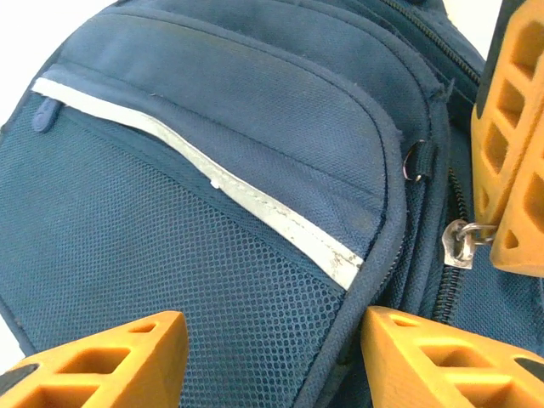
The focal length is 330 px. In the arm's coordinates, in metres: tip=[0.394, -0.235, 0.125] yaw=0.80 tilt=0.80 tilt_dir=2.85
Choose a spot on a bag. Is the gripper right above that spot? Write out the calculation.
Bag: pixel (248, 166)
Going straight down, the gripper lands at: (281, 320)
Gap right in the image ≈ -0.008 m
Gap up in the image ≈ 0.048 m
Image right, in the arm's axes = (cos(yaw), sin(yaw)) = (cos(0.80), sin(0.80)) = (0.697, 0.717)
Image up, in the arm's axes = (-sin(yaw), cos(yaw)) = (-0.717, 0.697)
Move = gap right × image right + gap up × image up = -0.008 × (0.697, 0.717) + 0.048 × (-0.717, 0.697) = (-0.040, 0.028) m
New position = tip + move = (0.394, -0.235) + (-0.040, 0.028) = (0.354, -0.207) m
Length of the move = √((-0.040)² + 0.028²) = 0.049 m
Lined up (within 0.02 m)? 0.049 ≥ 0.02, so no
